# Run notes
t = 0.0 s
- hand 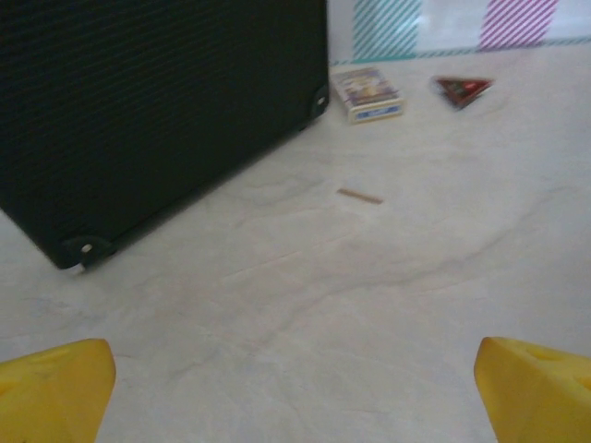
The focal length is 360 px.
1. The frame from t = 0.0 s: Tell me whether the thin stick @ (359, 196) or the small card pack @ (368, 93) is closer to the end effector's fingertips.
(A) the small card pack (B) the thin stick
(B) the thin stick
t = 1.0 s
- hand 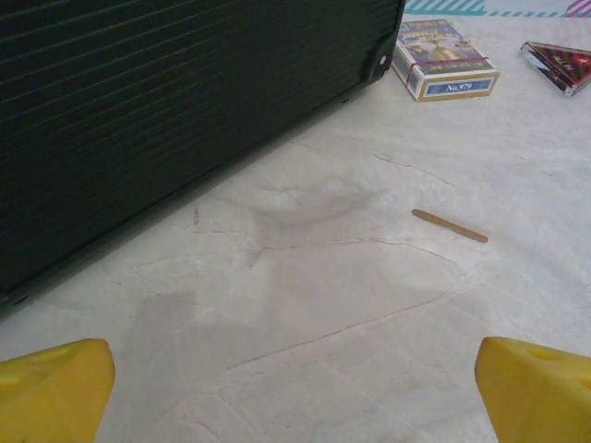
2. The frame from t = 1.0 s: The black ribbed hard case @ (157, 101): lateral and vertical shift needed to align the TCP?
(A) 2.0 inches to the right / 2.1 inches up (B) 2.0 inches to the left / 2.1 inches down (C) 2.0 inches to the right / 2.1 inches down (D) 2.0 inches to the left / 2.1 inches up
(D) 2.0 inches to the left / 2.1 inches up
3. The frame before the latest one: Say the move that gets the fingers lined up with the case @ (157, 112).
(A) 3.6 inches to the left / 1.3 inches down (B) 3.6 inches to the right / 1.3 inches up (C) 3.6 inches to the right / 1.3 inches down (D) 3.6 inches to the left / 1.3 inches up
(D) 3.6 inches to the left / 1.3 inches up
